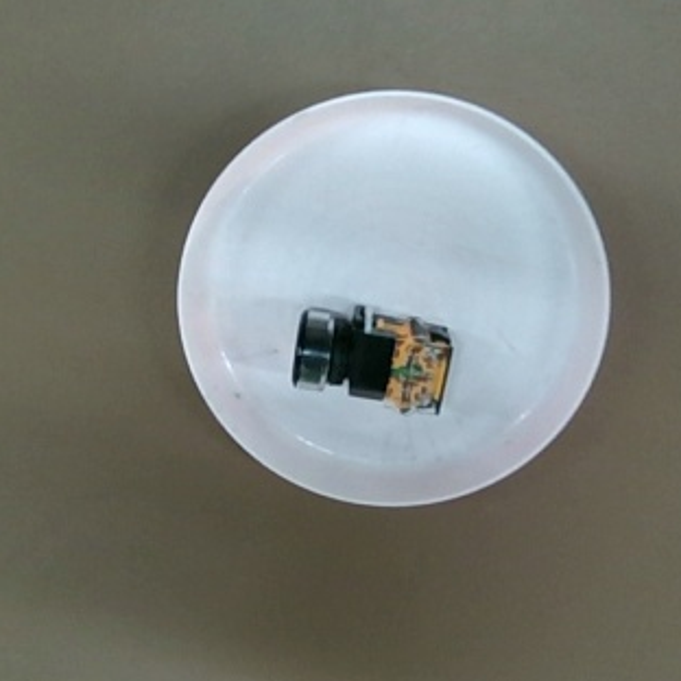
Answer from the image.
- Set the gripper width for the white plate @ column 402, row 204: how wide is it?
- To fit around the white plate @ column 402, row 204, the fingers should spread 184 millimetres.
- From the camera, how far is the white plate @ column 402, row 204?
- The picture puts the white plate @ column 402, row 204 at a depth of 359 millimetres.
